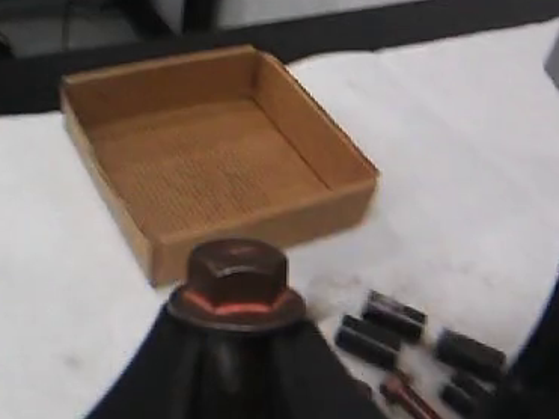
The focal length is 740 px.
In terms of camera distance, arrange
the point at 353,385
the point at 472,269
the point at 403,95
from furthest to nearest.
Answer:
the point at 403,95 → the point at 472,269 → the point at 353,385

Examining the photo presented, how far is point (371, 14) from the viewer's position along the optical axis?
706 mm

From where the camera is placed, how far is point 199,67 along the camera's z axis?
20.91 inches

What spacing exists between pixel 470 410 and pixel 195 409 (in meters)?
0.329

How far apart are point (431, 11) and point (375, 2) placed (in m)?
0.453

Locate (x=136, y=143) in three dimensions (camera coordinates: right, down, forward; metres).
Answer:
(-0.099, -0.045, 0.508)

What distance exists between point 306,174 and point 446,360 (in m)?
0.159

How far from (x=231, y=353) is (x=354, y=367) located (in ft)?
1.048

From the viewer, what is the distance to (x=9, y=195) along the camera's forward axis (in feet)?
1.486

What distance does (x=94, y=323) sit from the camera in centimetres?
40.2

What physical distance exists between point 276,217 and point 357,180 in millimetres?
80

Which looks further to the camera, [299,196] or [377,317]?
[299,196]

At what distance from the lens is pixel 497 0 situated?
766 millimetres

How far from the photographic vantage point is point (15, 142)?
0.486 metres

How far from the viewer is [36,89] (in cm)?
53.5

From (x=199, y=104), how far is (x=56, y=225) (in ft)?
0.517

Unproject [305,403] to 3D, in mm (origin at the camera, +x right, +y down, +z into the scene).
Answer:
(3, 22, 88)

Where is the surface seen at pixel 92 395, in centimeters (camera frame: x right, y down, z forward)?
(-9.3, 9.2, 37.3)

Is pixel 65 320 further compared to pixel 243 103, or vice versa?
pixel 243 103

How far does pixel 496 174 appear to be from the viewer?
0.562 meters

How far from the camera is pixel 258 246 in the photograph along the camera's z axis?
4.67 inches

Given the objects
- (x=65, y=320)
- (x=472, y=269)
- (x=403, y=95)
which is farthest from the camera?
(x=403, y=95)

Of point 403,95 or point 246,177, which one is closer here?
point 246,177
